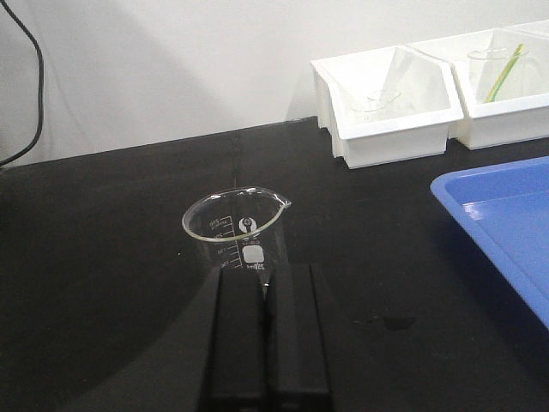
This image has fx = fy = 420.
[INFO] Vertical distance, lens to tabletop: 24.8 cm
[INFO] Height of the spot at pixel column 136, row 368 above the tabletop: 19.3 cm
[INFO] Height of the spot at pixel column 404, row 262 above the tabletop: 0.0 cm
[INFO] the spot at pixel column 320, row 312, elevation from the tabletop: 18.3 cm
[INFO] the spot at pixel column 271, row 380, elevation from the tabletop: 18.5 cm
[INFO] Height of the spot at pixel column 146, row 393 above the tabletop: 19.5 cm
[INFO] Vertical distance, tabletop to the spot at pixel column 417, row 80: 8.1 cm
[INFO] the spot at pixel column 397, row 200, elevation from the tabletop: 0.0 cm
